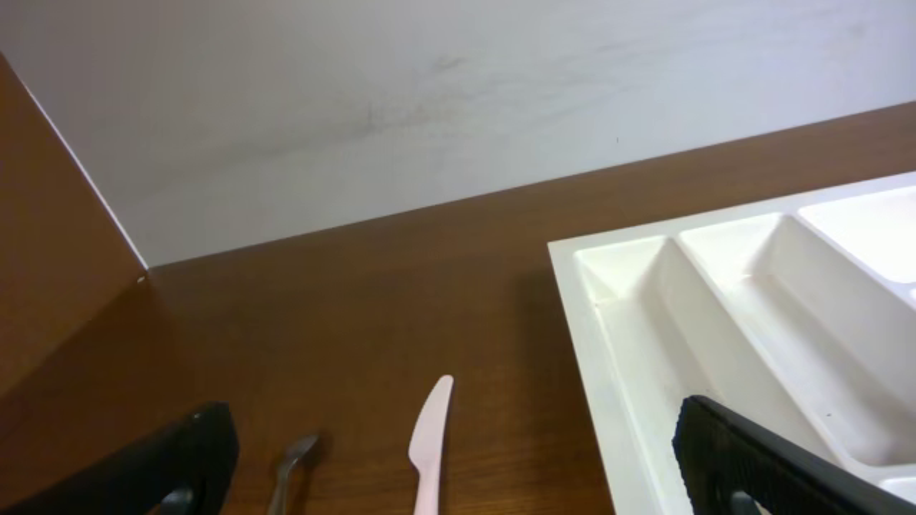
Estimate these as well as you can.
Prompt: From the jaws, how far left or right is the pale plastic knife? A rough figure will do.
Response: That's 22 millimetres left.

Prompt: From the jaws, how far left or right is the thin metal utensil seen at (301, 448)? A rough figure will do.
Response: That's 106 millimetres left.

Prompt: how far ahead of the gripper tips is the thin metal utensil seen at (301, 448) along its axis
A rough figure will do.
Response: That'd be 151 millimetres.

Prompt: What vertical offset, in the gripper frame, lies between the thin metal utensil seen at (301, 448) and the gripper's approach axis? A rough figure will do.
Response: About 178 millimetres down.

